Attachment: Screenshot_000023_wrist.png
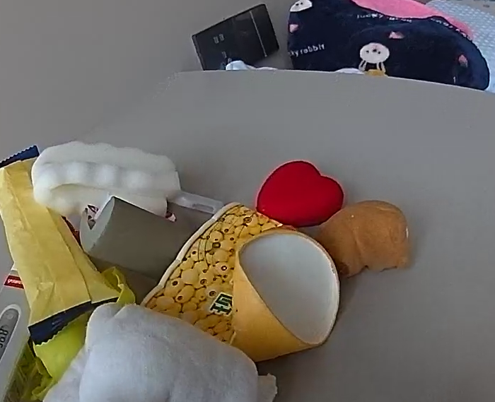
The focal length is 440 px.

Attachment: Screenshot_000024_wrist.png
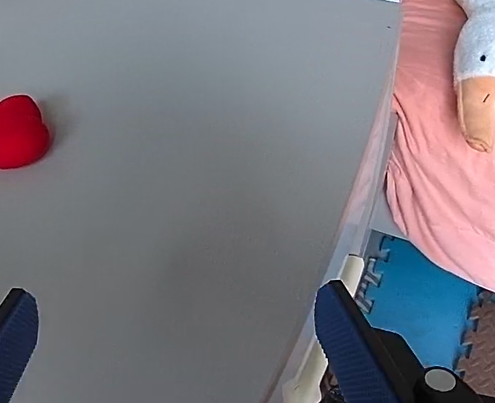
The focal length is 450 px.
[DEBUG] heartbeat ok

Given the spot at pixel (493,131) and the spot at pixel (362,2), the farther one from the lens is the spot at pixel (493,131).
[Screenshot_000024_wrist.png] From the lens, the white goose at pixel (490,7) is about sixty-four centimetres away.
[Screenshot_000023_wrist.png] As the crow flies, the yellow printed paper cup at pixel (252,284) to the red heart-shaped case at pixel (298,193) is nine centimetres.
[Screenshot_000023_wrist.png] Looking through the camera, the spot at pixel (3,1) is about thirty-seven centimetres away.
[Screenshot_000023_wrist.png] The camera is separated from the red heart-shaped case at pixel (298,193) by twenty-four centimetres.
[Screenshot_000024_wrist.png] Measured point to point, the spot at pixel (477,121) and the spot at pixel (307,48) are forty-four centimetres apart.
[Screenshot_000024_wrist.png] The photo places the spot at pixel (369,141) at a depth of twenty-one centimetres.
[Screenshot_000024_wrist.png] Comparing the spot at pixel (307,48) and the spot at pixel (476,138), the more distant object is the spot at pixel (476,138).
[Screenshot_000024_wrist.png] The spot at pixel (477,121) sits fifty-eight centimetres from the camera.
